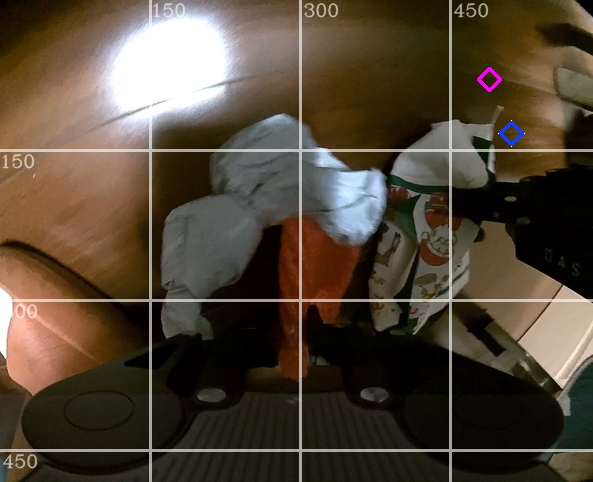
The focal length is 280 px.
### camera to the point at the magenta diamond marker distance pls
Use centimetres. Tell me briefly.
18.2 centimetres.

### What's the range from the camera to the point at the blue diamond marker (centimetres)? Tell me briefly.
Close to 22.1 centimetres.

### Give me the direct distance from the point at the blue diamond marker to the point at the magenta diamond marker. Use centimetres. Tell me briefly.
Somewhere around 7.5 centimetres.

